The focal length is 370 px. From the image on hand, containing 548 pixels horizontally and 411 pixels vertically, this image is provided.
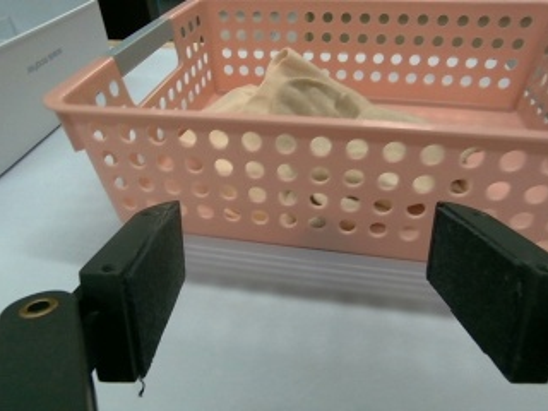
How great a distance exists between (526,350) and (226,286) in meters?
0.141

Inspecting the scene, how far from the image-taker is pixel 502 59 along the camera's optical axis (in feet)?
0.971

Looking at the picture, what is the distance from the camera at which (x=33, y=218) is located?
0.769ft

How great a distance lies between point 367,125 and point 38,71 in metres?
0.271

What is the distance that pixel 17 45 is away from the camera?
0.867ft

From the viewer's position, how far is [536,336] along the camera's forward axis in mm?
68

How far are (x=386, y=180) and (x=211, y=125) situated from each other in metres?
0.081

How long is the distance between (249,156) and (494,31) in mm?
247

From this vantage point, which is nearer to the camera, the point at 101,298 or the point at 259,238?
the point at 101,298

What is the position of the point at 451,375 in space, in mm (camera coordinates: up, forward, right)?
(-70, 151, 73)

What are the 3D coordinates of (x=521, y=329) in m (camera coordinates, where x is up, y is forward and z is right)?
(-0.023, 0.068, 0.046)

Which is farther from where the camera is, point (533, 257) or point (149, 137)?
point (149, 137)

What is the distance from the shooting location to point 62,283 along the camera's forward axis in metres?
0.195

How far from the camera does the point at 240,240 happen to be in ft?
0.696

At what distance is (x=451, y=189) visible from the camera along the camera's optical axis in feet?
0.527

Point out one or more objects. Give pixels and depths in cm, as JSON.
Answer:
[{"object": "basket", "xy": [358, 172], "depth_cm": 16.6}, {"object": "beige cloth", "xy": [300, 91], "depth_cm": 26.3}]

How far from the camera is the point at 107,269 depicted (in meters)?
0.069

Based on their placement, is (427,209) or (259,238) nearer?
(427,209)
